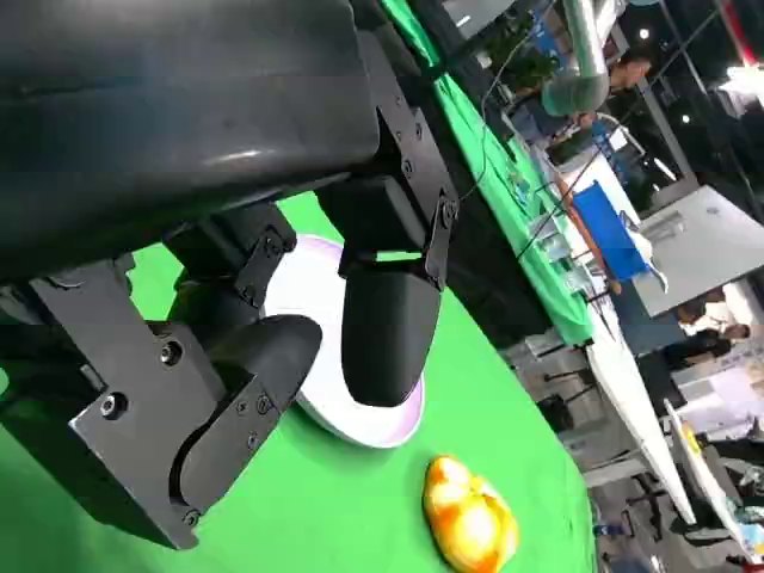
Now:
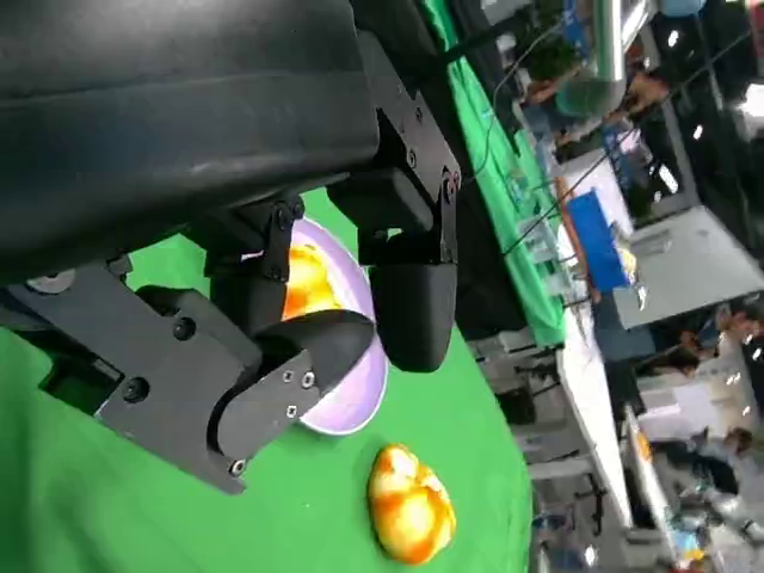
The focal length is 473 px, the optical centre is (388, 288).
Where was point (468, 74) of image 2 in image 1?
[455, 88]
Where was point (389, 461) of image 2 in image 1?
[441, 471]
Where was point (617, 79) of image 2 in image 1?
[600, 72]
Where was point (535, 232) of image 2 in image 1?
[545, 231]
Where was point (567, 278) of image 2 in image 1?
[585, 273]
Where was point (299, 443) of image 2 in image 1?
[344, 459]
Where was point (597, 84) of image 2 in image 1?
[580, 80]
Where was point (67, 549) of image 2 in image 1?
out of view
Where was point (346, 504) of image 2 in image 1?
[404, 520]
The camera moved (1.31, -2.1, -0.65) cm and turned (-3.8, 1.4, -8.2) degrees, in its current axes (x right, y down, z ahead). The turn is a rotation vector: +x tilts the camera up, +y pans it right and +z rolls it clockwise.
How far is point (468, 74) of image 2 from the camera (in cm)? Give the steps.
Same point in image 1: (455, 88)
Lens distortion: small
Corrected for the turn = (455, 88) rotated by (3.8, -1.4, 8.2) degrees = (476, 62)
Shift in y = 62 − 74 = -12 px
Pixels from centre = 62 − 288 = -226 px
Depth = (focal length × move down − pixels from centre × move ahead) ÷ shift = (473 × (-2.1) − (-226) × (-0.65)) ÷ (-12) = (-993.3 − 146.9) ÷ (-12) = -1140.2 ÷ (-12) = 95.0 cm
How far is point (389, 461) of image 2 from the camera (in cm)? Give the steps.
Same point in image 1: (441, 471)
Lens distortion: small
Corrected for the turn = (441, 471) rotated by (3.8, -1.4, 8.2) degrees = (405, 440)
Shift in y = 440 − 461 = -21 px
Pixels from centre = 440 − 288 = 152 px
Depth = (focal length × move down − pixels from centre × move ahead) ÷ shift = (473 × (-2.1) − 152 × (-0.65)) ÷ (-21) = (-993.3 − (-98.8)) ÷ (-21) = -894.5 ÷ (-21) = 42.6 cm
